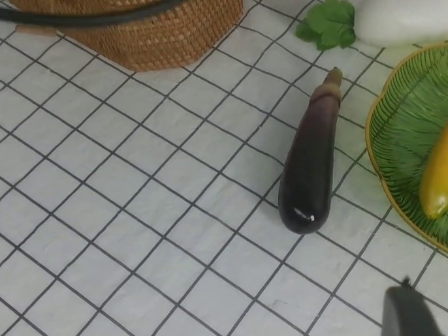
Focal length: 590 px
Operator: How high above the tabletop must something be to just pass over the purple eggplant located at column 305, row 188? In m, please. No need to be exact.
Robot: 0.04 m
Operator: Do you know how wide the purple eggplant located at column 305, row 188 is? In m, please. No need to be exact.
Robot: 0.04 m
